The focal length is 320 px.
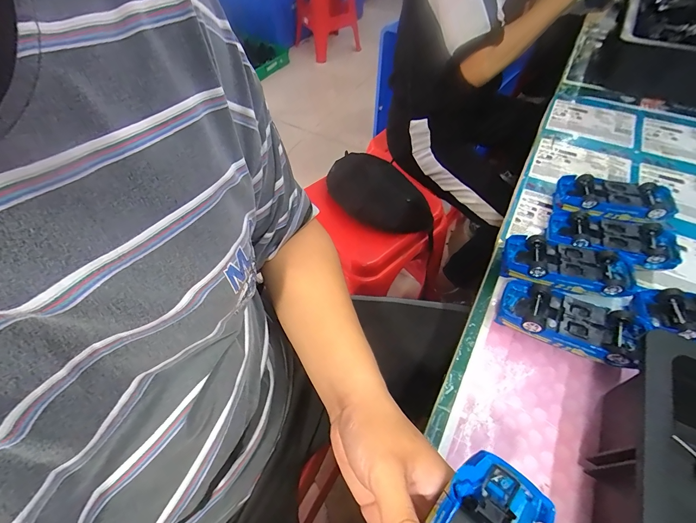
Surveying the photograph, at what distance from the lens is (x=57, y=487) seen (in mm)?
181

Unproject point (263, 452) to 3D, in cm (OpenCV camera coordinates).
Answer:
(-8.9, 20.0, 34.1)

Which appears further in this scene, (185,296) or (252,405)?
(252,405)

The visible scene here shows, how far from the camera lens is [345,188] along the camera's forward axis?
0.76 meters

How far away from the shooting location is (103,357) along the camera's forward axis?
0.630ft

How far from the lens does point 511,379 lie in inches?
12.95

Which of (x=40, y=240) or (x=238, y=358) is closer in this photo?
(x=40, y=240)

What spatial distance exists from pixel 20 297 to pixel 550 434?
0.39 meters

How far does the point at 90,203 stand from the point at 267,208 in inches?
6.66

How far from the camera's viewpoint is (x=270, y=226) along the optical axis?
1.107 ft

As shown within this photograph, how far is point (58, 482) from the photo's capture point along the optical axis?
18.0 cm

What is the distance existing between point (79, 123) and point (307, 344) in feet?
0.78

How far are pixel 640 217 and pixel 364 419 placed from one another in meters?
0.45

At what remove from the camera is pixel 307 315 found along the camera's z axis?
1.069 feet

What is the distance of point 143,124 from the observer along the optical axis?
0.19m

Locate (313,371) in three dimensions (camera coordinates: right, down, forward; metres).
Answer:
(-0.033, 0.105, 0.311)

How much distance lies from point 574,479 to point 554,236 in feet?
0.83

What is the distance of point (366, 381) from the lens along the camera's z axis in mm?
271

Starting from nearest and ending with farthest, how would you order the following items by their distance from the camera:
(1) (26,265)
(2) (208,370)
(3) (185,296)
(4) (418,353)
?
(1) (26,265) < (3) (185,296) < (2) (208,370) < (4) (418,353)

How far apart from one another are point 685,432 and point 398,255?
1.578 feet

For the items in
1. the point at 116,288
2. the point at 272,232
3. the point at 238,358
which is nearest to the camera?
the point at 116,288

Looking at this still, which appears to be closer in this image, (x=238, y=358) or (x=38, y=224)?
(x=38, y=224)

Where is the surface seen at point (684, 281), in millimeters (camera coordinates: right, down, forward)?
(422, 25, 407)
